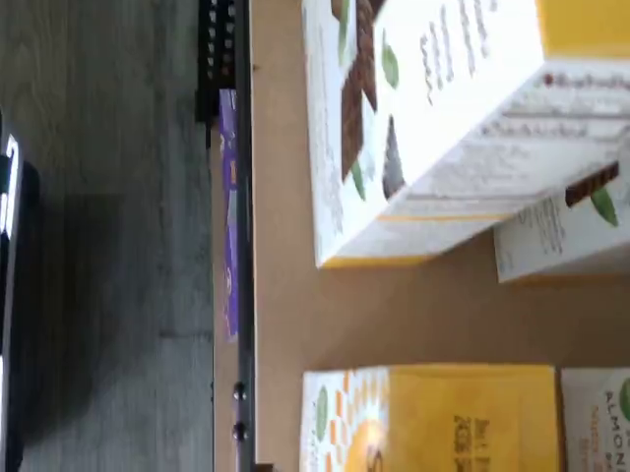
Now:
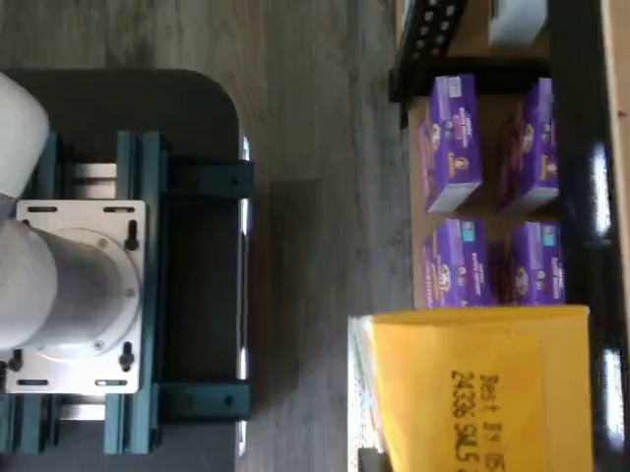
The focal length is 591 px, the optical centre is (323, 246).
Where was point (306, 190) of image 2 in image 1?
[106, 204]
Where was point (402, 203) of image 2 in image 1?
[206, 219]
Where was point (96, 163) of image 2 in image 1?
out of view
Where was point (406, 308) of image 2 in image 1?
[208, 323]
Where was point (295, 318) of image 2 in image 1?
[89, 336]
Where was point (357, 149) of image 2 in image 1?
[162, 166]
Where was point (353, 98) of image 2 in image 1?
[159, 116]
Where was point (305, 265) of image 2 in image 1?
[102, 281]
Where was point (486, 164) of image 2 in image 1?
hidden
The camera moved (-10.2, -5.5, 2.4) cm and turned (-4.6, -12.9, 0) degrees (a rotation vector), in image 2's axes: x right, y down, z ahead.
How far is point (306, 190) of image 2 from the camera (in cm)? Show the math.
In image 1: (106, 204)
Lens distortion: small
Without the rotation = (106, 204) rotated by (4.6, 12.9, 0) degrees = (247, 159)
Parallax in x = 247 − 306 = -59 px
Pixels from centre = 247 − 323 = -76 px
Depth = (focal length × move right − pixels from centre × move ahead) / parallax = (591 × (-10.2) − (-76) × 2.4) / (-59) = (-6028.2 − (-182.4)) / (-59) = -5845.8 / (-59) = 99.1 cm
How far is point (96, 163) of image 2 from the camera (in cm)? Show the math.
In image 1: out of view, so can't triangulate
Estimated depth ≈ 66.9 cm
